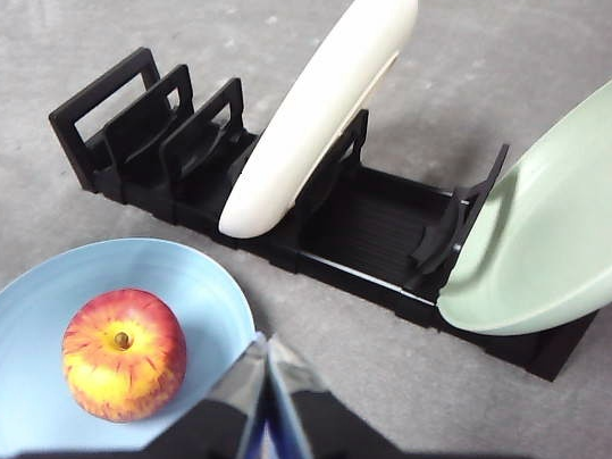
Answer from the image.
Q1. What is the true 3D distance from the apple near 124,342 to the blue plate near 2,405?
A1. 4.5 inches

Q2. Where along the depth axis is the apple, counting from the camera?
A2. 11.1 inches

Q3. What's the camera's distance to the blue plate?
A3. 13.0 inches

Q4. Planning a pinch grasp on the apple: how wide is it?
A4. 2.6 inches

